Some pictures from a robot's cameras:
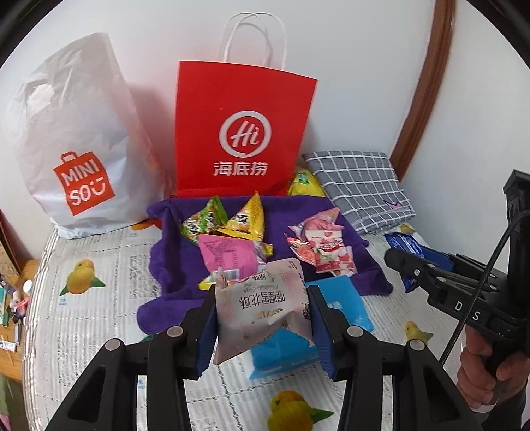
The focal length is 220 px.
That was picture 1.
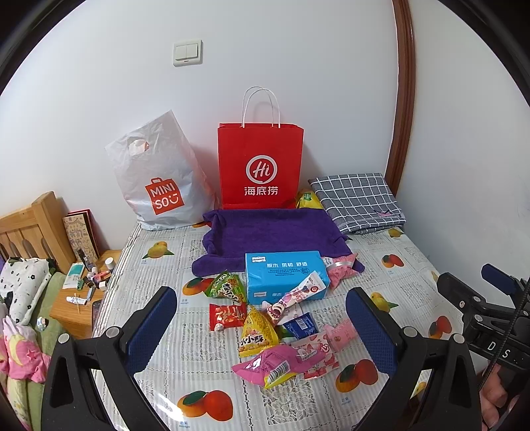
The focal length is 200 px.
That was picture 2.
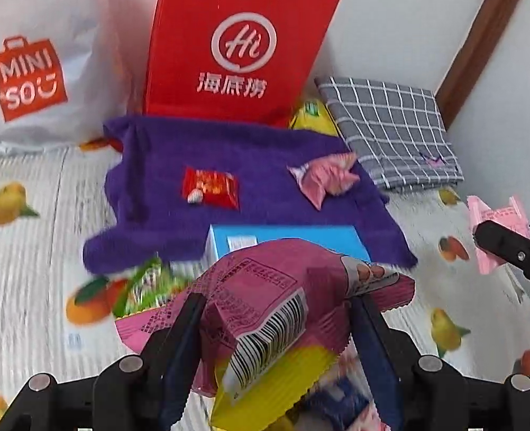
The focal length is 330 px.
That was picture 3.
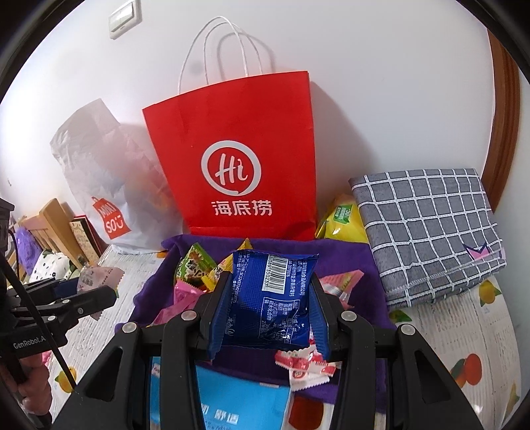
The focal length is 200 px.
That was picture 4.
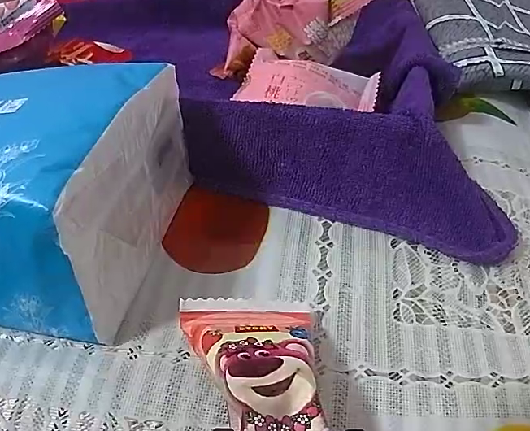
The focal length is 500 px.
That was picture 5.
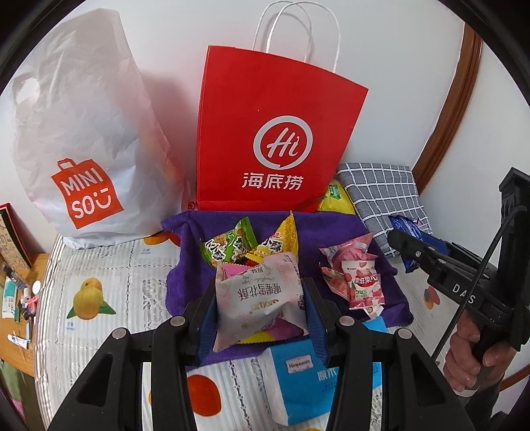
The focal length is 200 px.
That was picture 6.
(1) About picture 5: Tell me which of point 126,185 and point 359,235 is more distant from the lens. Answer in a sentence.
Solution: Point 359,235, it's more distant.
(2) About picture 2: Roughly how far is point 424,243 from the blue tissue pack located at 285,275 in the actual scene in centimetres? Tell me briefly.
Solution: roughly 64.4 cm
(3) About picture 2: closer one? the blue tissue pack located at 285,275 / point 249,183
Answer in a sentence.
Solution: The blue tissue pack located at 285,275 is closest.
